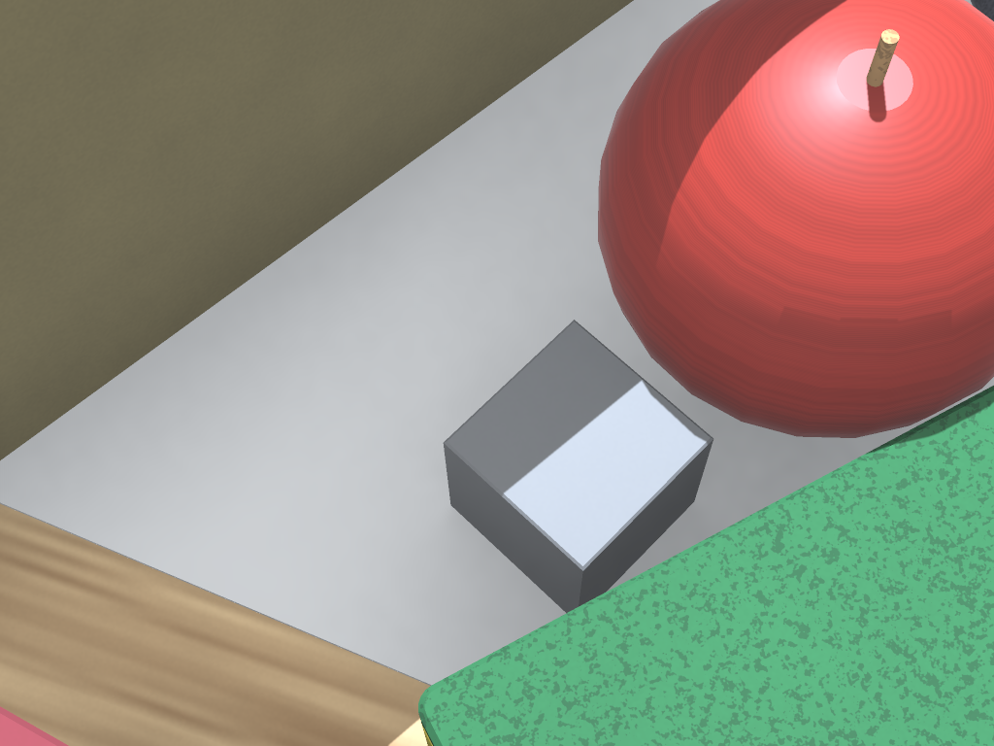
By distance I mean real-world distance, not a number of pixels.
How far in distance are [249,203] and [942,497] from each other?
0.421 feet

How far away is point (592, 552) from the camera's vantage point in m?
0.235

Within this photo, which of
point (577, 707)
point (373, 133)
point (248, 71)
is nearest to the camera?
point (577, 707)

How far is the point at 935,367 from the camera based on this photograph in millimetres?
229

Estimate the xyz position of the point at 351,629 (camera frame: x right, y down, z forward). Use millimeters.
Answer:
(-25, 44, 261)

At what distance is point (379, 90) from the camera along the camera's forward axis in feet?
0.896

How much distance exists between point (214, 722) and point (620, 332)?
0.332 ft

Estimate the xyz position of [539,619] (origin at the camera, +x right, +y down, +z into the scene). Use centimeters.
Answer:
(0.7, 4.2, 26.2)

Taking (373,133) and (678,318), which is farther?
(373,133)

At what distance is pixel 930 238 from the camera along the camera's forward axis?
0.218m

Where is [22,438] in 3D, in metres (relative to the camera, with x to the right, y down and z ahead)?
(-0.086, 0.012, 0.275)

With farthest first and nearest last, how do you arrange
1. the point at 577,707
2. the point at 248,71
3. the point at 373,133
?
the point at 373,133 > the point at 248,71 > the point at 577,707

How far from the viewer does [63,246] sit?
241mm

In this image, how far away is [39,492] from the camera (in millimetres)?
273

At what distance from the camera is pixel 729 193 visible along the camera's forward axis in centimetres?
22.2

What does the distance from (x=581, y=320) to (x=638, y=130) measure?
0.056 metres

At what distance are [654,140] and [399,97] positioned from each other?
6.5 centimetres

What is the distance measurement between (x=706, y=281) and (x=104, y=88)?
0.093 m

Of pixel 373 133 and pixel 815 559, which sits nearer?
pixel 815 559

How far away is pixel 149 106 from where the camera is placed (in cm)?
23.1

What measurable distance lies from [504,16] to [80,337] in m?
0.098

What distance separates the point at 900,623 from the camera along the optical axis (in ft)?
0.732
